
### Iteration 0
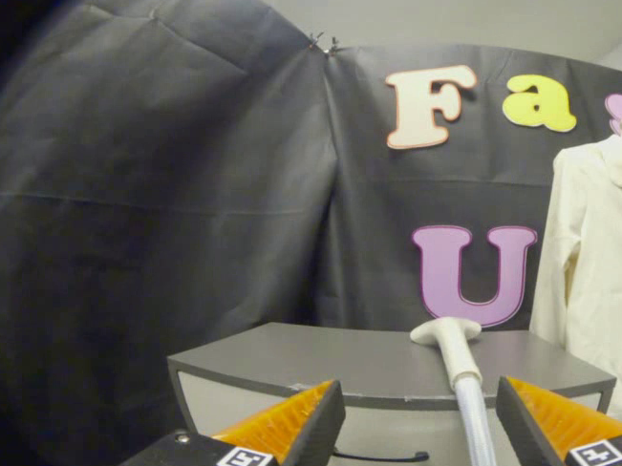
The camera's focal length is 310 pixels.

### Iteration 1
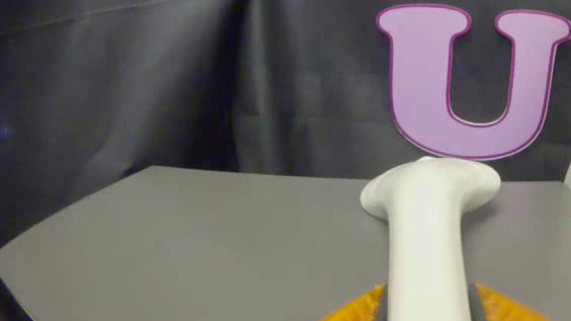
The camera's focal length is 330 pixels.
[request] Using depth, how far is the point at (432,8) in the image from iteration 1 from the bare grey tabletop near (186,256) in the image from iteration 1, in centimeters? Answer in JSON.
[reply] {"result_cm": 50.1}
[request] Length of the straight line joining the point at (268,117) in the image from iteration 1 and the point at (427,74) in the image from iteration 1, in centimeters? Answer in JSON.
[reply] {"result_cm": 27.2}

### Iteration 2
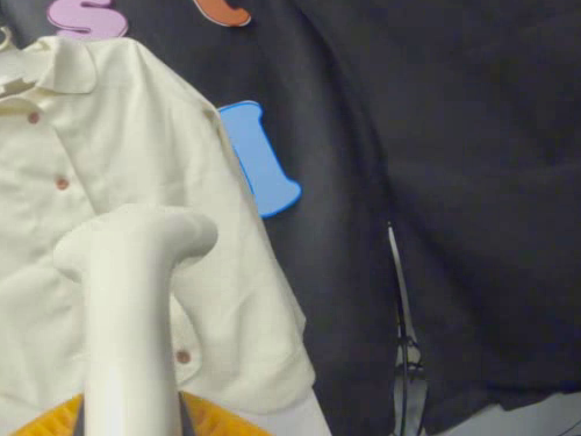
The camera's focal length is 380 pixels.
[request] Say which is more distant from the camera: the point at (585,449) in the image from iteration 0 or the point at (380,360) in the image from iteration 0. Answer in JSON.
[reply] {"result": "point at (380,360) in the image from iteration 0"}
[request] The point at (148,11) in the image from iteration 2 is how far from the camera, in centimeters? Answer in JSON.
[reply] {"result_cm": 80.6}

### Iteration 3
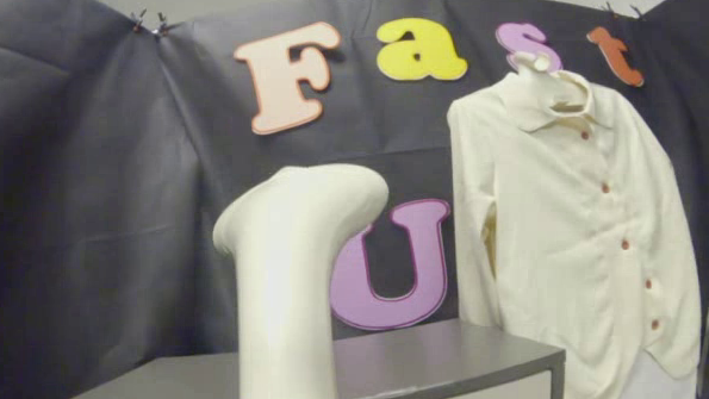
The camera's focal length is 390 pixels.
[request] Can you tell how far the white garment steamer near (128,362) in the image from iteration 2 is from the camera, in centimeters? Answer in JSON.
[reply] {"result_cm": 11.0}
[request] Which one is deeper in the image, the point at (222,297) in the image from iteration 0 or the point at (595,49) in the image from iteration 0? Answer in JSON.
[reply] {"result": "point at (595,49) in the image from iteration 0"}
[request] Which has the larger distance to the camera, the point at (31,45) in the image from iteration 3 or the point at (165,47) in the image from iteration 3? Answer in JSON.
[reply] {"result": "point at (165,47) in the image from iteration 3"}
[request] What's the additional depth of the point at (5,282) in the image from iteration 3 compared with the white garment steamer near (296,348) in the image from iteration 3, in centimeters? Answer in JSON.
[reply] {"result_cm": 23.9}
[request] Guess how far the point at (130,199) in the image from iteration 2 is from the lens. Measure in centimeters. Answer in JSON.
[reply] {"result_cm": 37.8}
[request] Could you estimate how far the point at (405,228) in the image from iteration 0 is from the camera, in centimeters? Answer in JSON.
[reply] {"result_cm": 78.4}
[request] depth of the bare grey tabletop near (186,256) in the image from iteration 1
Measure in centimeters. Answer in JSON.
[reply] {"result_cm": 21.9}
